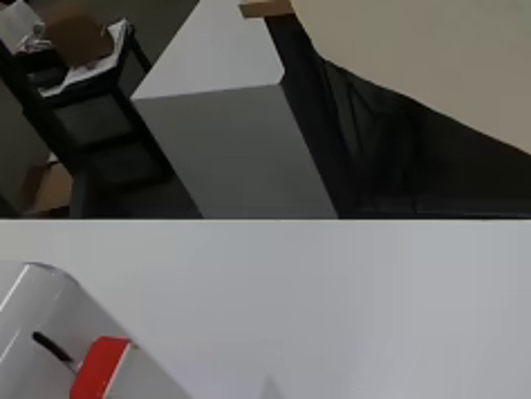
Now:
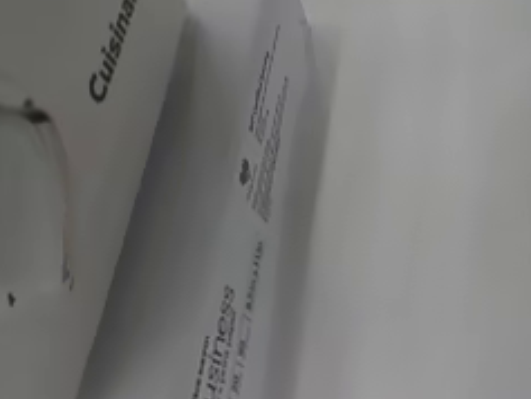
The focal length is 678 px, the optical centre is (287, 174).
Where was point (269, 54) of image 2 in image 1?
out of view
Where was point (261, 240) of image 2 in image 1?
out of view
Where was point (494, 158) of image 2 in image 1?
out of view
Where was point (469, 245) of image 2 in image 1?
out of view
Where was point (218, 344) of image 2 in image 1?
out of view
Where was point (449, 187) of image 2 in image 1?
out of view
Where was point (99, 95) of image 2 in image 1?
out of view
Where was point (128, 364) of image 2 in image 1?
out of view
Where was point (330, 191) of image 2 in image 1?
out of view
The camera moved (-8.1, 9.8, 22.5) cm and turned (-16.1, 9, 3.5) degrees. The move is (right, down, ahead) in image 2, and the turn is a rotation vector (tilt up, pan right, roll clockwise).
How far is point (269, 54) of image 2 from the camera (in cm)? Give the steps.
In image 1: out of view, so can't triangulate
Depth by eye ≈ 24.0 cm
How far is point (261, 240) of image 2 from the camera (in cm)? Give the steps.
In image 1: out of view, so can't triangulate
Depth by eye ≈ 22.5 cm
